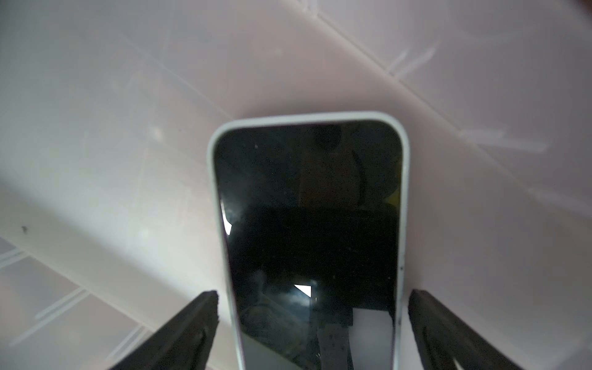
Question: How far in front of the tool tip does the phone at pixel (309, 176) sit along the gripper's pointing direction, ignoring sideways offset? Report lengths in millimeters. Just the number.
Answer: 14

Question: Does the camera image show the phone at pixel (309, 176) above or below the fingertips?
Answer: above

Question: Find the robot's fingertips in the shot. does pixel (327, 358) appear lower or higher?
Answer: lower

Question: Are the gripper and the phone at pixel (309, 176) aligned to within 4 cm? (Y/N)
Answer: N

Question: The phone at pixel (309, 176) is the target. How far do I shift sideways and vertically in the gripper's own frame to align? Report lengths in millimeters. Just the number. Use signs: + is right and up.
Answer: 3, 53

